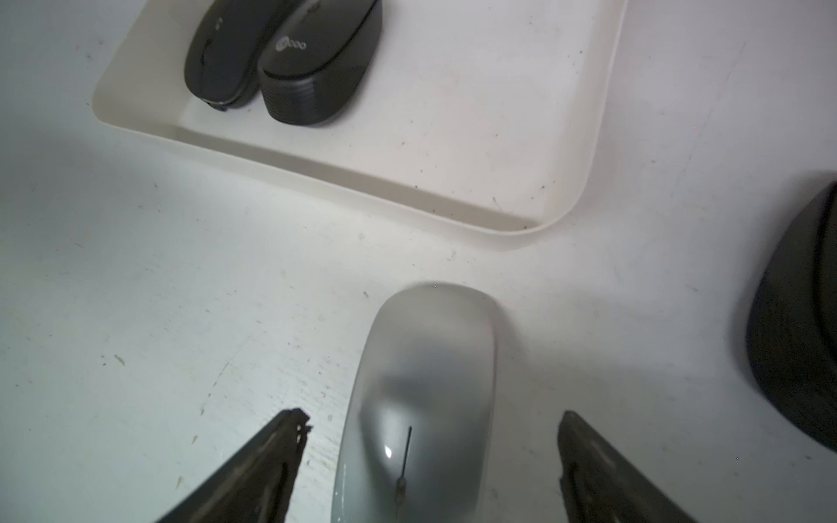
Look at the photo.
With respect to the camera, is the smooth silver-grey computer mouse at [414, 447] moved farther or closer when it's brought to the black mouse at [318, 53]? Farther
Determine whether the black mouse at [318, 53] lies to the right or left of the gripper in image coordinates. Left
In this photo, which way must the smooth silver-grey computer mouse at [414, 447] travel vertically to reach the black mouse at [318, 53]: up or down? Up
